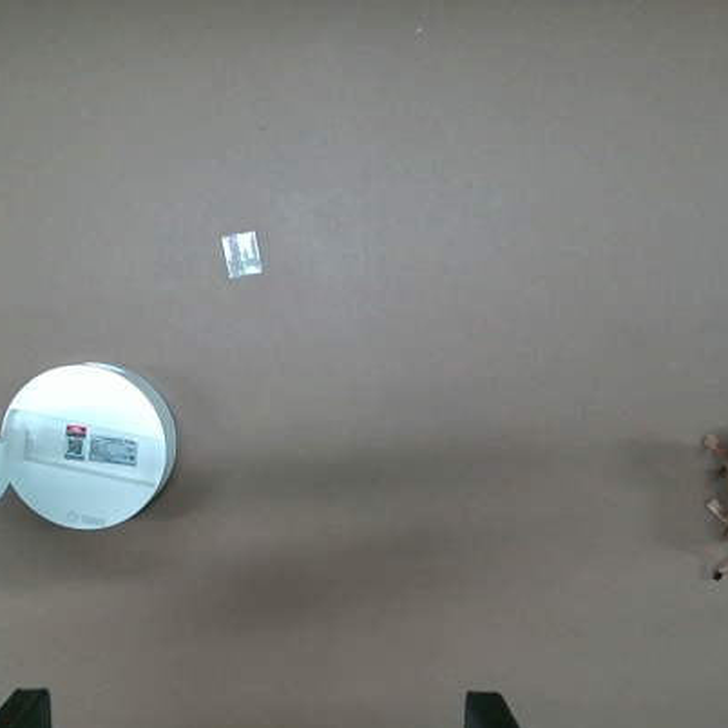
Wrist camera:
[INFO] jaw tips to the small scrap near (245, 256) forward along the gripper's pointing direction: 0.353 meters.
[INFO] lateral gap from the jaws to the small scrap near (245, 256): 0.033 meters left.
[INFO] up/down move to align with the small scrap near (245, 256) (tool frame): 0.165 meters up.
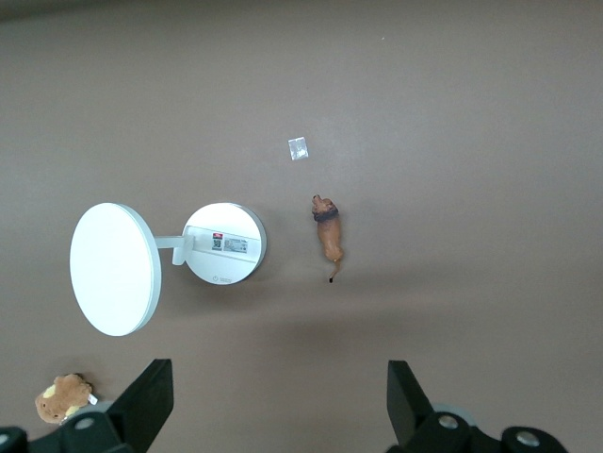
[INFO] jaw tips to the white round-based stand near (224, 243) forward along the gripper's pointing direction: 0.367 meters.
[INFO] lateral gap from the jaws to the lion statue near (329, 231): 0.042 meters right.
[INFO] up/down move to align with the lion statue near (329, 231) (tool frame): 0.033 meters up.
